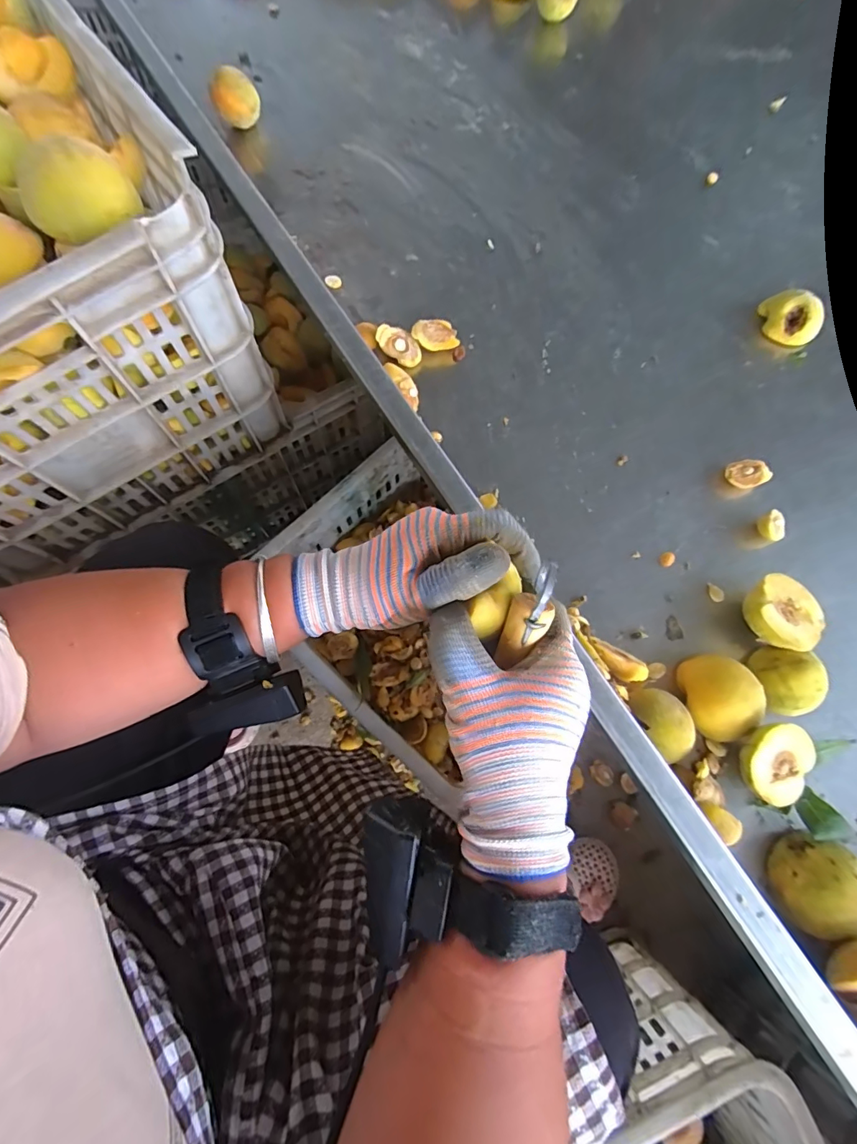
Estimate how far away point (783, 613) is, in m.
0.352
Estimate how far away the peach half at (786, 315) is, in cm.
47.0
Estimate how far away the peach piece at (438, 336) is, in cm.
45.0
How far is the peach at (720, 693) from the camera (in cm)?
35.0
